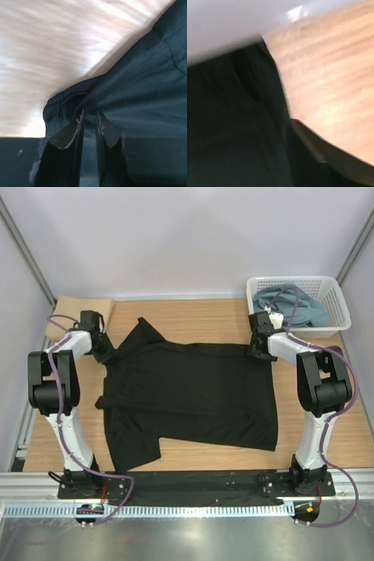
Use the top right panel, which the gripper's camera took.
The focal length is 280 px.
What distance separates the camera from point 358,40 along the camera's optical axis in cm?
16.8

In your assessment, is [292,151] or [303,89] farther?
[303,89]

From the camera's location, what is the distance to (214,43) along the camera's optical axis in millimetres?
146

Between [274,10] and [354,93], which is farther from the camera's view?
[354,93]

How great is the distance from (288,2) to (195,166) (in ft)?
0.352

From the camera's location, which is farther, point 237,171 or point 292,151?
point 237,171

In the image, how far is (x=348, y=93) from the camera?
0.570 feet

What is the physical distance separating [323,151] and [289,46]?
75 mm

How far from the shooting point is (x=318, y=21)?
160 millimetres

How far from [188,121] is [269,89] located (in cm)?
4.9

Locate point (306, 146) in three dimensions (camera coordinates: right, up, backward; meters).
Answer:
(0.010, -0.020, -0.109)

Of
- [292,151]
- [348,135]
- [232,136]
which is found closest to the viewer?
[292,151]

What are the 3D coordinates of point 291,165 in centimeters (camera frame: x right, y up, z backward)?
(0.5, -3.6, -14.1)

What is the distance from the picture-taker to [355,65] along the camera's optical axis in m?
0.171

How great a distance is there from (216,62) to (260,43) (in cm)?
2.6

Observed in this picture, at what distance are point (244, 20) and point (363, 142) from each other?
106 millimetres

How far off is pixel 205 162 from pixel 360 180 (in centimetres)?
10.9

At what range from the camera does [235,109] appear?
0.156m

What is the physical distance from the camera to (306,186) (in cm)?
10.9

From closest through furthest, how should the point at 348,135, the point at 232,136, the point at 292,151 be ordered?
the point at 292,151 < the point at 232,136 < the point at 348,135

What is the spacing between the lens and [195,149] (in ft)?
0.513

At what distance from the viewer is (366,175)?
0.080 m

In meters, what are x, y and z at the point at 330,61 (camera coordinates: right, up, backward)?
(0.028, 0.019, -0.167)
